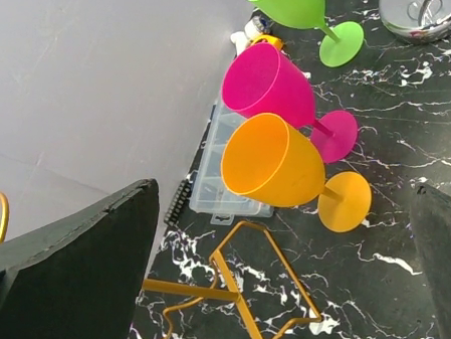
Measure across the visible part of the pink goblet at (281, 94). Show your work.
Physical size ≈ 18.5 cm
Opposite edges: (230, 65), (356, 136)
Size in the image = √((356 − 230)² + (136 − 65)²) = 145 px
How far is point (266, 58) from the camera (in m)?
0.481
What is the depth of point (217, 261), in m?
0.554
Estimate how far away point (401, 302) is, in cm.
43.9
